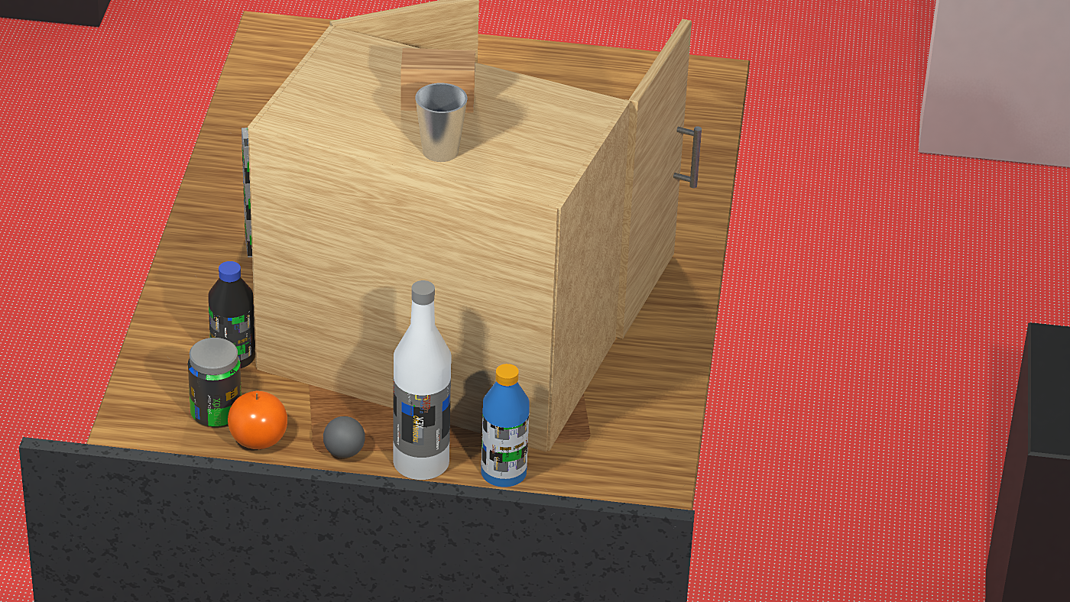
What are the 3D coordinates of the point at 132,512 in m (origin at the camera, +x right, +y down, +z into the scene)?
(-0.508, 0.267, 3.887)

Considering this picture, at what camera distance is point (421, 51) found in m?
4.076

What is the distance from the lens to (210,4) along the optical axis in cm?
648.1

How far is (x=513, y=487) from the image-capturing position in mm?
4132

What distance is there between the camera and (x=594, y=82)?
4875 mm

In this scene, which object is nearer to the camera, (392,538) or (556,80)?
(392,538)

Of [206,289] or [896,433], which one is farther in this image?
[896,433]

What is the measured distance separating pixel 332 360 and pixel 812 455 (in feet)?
4.695

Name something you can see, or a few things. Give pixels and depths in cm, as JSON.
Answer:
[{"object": "bottle", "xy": [233, 312], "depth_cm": 423.9}]

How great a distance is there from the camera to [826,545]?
5253 mm

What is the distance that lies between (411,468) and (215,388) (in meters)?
0.289

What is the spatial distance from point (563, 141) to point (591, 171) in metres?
0.057

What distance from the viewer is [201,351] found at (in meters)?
4.164

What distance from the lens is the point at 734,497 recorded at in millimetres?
5338

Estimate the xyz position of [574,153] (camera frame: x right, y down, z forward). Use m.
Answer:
(0.051, -0.193, 4.024)

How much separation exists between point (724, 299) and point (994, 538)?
87.8 centimetres

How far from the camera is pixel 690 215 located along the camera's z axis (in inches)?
181.61

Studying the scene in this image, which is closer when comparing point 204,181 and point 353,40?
point 353,40
